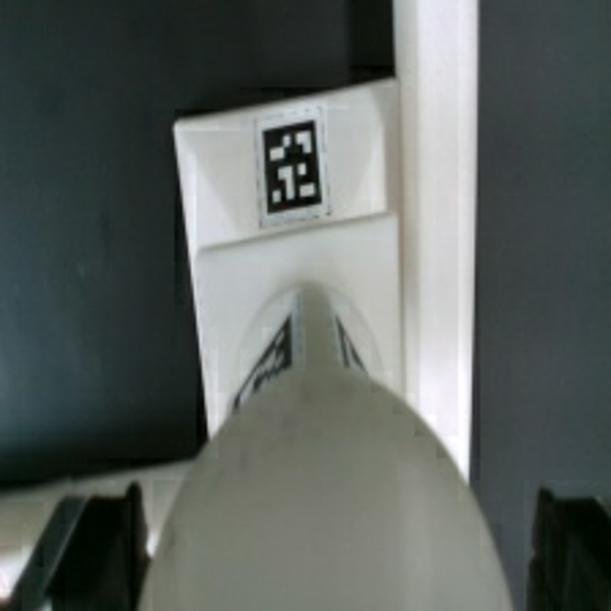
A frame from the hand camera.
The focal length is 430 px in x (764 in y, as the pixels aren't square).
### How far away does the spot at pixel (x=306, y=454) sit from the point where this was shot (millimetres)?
61 millimetres.

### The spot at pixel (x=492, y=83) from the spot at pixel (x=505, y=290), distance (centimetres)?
5 centimetres.

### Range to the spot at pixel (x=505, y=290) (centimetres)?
20 centimetres.

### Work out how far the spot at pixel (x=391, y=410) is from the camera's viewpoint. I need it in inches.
3 inches.

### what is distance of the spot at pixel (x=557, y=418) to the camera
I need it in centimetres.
21 centimetres.

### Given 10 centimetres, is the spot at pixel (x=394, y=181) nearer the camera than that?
No.

